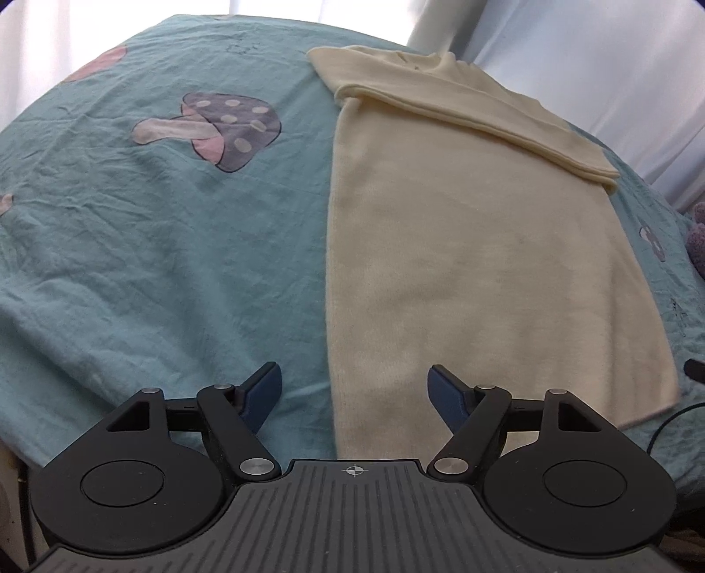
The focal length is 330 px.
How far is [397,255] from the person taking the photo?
0.208m

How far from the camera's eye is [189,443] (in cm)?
12.3

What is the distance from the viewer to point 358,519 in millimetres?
46

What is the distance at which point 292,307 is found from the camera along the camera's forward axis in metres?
0.178

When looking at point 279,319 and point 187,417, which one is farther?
point 279,319

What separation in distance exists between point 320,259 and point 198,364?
0.095m

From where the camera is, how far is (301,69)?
33.1cm

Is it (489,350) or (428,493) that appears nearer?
(428,493)

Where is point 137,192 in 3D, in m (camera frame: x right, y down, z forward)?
(-0.158, -0.072, 0.196)

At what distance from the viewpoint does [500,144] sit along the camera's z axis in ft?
1.077

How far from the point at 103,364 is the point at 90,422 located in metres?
0.034

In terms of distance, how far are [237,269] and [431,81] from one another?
0.350 m

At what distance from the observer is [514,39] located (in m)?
0.443

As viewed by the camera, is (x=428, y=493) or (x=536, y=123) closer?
(x=428, y=493)

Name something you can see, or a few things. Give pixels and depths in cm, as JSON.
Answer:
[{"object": "cream garment", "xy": [485, 265], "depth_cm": 22.3}]

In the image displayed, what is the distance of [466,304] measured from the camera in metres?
0.200

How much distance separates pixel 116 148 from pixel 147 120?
43mm

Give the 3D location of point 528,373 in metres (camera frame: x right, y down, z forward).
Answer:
(0.113, 0.054, 0.186)
